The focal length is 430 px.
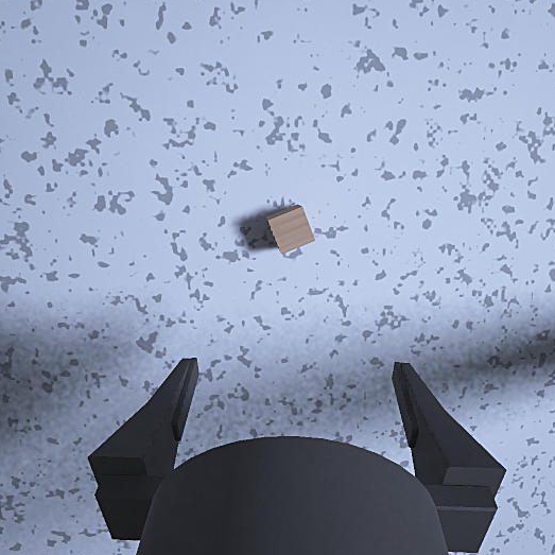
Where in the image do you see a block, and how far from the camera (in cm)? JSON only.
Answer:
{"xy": [291, 228], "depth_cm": 22.2}

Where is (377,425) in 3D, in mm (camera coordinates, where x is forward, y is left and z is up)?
(275, -63, -94)

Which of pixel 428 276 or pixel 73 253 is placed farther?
pixel 428 276

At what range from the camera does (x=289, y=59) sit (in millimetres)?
222

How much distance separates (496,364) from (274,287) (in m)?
0.150

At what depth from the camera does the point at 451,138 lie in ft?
0.780

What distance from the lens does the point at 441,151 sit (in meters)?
0.239

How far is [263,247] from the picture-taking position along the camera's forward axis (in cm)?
24.3

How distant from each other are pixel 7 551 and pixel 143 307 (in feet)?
0.593

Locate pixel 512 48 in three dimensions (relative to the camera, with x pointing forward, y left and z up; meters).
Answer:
(0.230, -0.127, 0.124)

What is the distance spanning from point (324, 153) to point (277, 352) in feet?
0.387

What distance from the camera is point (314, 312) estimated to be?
25.4 centimetres

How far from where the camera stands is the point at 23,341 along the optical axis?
0.243m

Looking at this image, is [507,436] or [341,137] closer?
[341,137]

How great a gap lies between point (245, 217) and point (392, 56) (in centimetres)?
11.5

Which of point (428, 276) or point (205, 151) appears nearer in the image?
point (205, 151)

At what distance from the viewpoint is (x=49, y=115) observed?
0.716 feet

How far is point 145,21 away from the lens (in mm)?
212
